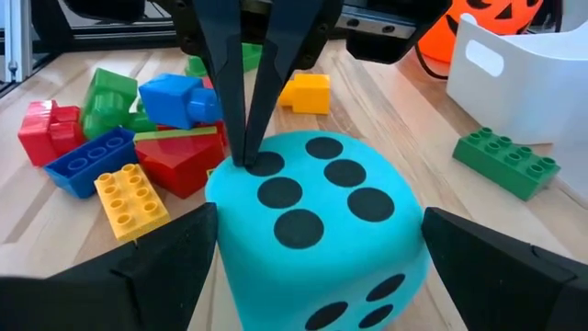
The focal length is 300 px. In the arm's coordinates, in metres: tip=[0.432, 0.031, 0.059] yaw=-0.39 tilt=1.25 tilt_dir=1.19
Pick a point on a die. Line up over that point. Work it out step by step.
Die: pixel (325, 253)
Spot straight below the gripper: (323, 217)
Gap right in the image ~ -0.001 m
Gap up in the image ~ -0.017 m
Image right, in the arm's axes = (cos(yaw), sin(yaw)) = (cos(-0.39), sin(-0.39)) = (0.925, -0.380)
Image up, in the arm's axes = (-sin(yaw), cos(yaw)) = (0.380, 0.925)
Move = gap right * image right + gap up * image up = -0.001 * (0.925, -0.380) + (-0.017) * (0.380, 0.925) = (-0.007, -0.015) m
Target = tip + move = (0.432, 0.031) + (-0.007, -0.015) = (0.425, 0.016) m
Length of the move = sqrt((-0.007)**2 + (-0.015)**2) = 0.017 m
Lined up to begin with (within 0.02 m)? 0.017 < 0.02, so yes
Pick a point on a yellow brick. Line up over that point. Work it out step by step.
Yellow brick: pixel (138, 214)
Spot straight below the gripper: (323, 217)
Gap right in the image ~ -0.110 m
Gap up in the image ~ 0.053 m
Image right, in the arm's axes = (cos(yaw), sin(yaw)) = (cos(-0.39), sin(-0.39)) = (0.925, -0.380)
Image up, in the arm's axes = (-sin(yaw), cos(yaw)) = (0.380, 0.925)
Move = gap right * image right + gap up * image up = -0.110 * (0.925, -0.380) + 0.053 * (0.380, 0.925) = (-0.082, 0.091) m
Target = tip + move = (0.432, 0.031) + (-0.082, 0.091) = (0.350, 0.122) m
Length of the move = sqrt((-0.082)**2 + 0.091**2) = 0.122 m
Lined up to begin with (within 0.02 m)? 0.122 >= 0.02, so no
